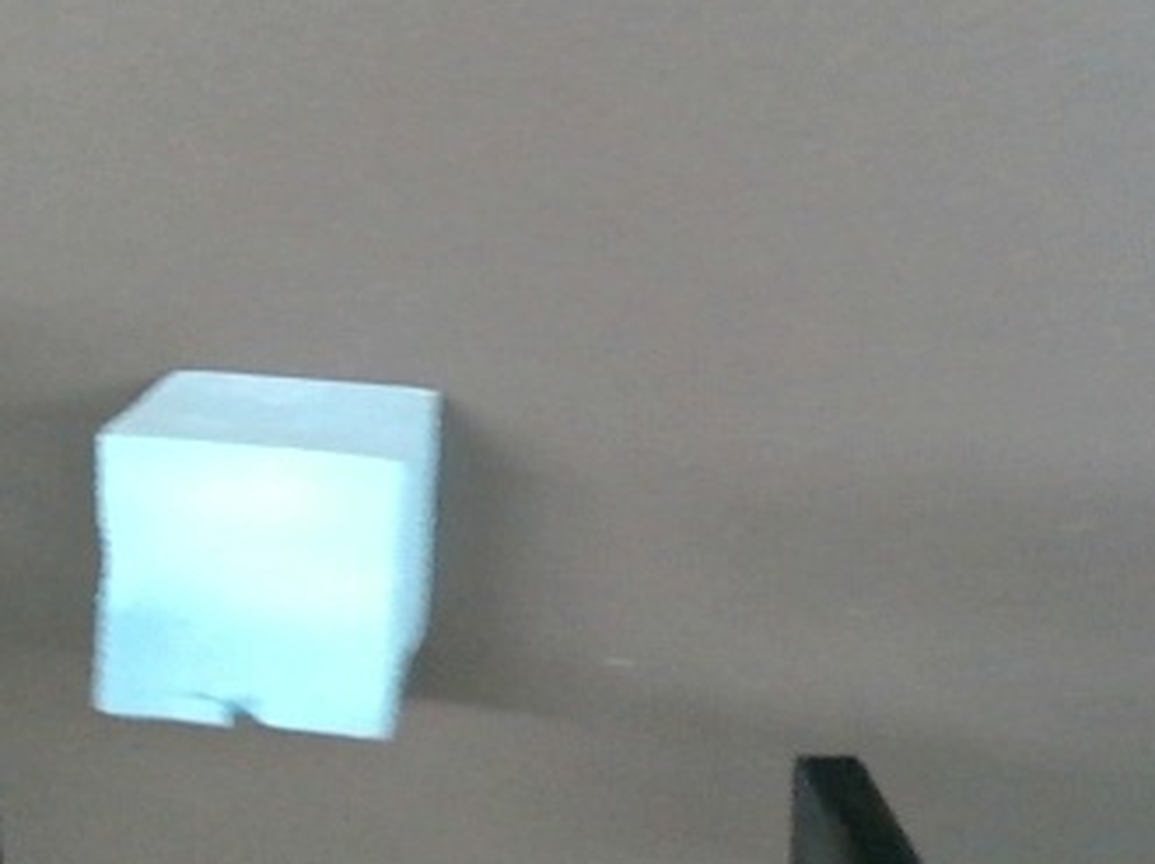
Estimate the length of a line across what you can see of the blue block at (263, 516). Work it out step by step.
Real size ≈ 7.4 cm
Opposite edges: (249, 720), (274, 379)
Apparent size = √((274 - 249)² + (720 - 379)²) = 342 px
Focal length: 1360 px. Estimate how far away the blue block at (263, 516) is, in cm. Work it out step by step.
Distance from the camera = focal length × real size / apparent size = 1360 × 7.4 / 342 = 29.4 cm
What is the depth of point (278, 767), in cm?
34.1
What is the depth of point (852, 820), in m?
0.133
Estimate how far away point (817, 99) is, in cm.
30.6
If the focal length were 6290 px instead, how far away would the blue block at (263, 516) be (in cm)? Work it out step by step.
Distance from the camera = focal length × real size / apparent size = 6290 × 7.4 / 342 = 136.1 cm
